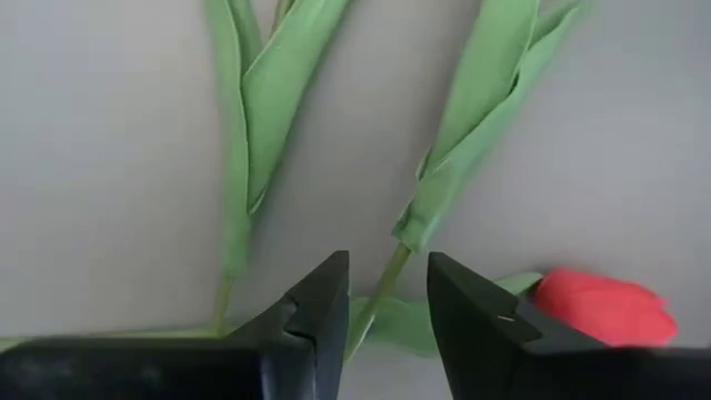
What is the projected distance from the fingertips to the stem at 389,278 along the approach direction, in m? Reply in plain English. 0.006 meters forward.
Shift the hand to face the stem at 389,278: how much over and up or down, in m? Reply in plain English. You'd go 0.000 meters to the left and 0.009 meters down.
